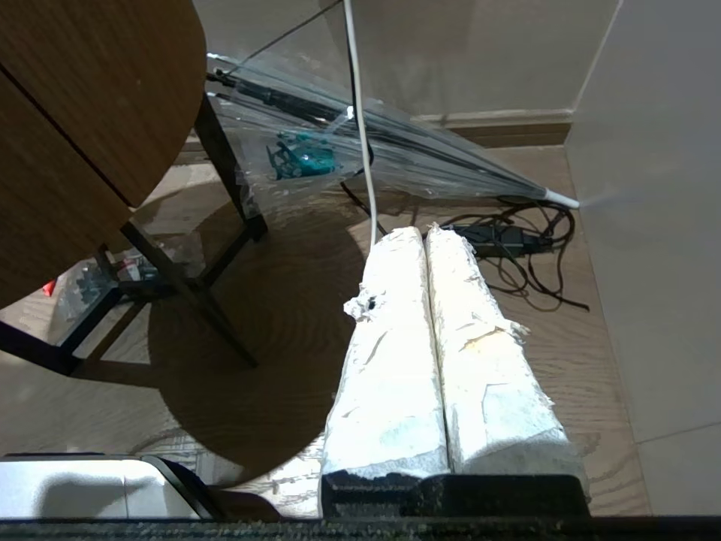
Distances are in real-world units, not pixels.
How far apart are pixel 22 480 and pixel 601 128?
79.7 centimetres

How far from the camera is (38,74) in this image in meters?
0.23

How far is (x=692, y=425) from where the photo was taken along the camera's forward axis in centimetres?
49.1

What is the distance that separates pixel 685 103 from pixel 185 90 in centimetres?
47.9

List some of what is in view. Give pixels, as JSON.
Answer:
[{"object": "transparent umbrella", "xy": [386, 149]}]

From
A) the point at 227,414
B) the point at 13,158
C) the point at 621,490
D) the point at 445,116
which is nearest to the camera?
the point at 13,158

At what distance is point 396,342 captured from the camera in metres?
0.09

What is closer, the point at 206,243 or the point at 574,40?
the point at 574,40

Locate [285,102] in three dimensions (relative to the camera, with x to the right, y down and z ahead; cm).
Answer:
(-11.1, -24.5, 70.9)

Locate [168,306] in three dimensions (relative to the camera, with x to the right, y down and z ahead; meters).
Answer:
(-0.304, 0.057, 0.767)

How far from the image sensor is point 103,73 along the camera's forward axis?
0.27 metres

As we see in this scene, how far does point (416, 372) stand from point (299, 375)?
2.123ft

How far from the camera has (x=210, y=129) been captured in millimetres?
592

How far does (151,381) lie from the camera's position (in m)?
0.72

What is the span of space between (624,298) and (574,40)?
0.36m

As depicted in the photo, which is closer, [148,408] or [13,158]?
[13,158]

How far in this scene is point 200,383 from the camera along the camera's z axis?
0.71 metres

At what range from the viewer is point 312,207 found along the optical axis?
2.700 ft
